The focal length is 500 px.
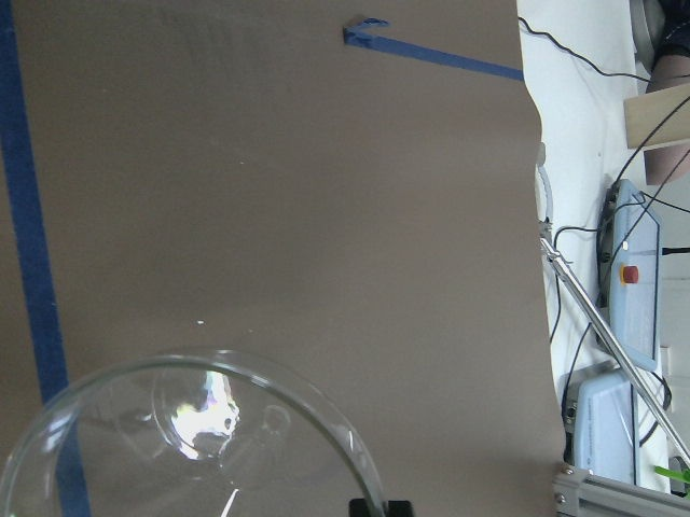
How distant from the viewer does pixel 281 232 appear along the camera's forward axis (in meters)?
0.28

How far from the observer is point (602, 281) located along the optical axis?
3.548 ft

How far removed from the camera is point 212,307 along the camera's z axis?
0.25m

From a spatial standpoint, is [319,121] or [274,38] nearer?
[274,38]

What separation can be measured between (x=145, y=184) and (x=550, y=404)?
493 millimetres

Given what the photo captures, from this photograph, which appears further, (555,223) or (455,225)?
(555,223)

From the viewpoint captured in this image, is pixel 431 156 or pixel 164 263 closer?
pixel 164 263

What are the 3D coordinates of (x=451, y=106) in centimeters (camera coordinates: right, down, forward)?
(9.0, -13.2, 42.6)

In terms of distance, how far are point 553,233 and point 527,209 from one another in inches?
19.24

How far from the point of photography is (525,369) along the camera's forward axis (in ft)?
1.68

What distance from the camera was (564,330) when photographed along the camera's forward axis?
95.0 cm

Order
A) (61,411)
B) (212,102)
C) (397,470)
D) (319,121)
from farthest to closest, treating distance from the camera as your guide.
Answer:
(397,470) → (319,121) → (212,102) → (61,411)

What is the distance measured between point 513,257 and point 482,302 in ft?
0.25

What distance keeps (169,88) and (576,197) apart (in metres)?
1.00

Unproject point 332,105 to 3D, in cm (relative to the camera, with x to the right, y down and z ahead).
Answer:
(-0.8, -9.9, 31.8)

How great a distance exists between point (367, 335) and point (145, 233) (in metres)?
0.17

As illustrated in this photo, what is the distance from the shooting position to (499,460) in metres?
0.47

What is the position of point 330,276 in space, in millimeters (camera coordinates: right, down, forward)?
(-9, 10, 312)

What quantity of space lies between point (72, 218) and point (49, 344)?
0.05 metres

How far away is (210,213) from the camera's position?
0.822 feet

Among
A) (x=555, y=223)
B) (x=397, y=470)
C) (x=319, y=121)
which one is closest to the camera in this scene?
(x=319, y=121)

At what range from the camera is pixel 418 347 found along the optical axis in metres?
0.38

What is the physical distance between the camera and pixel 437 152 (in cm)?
40.8
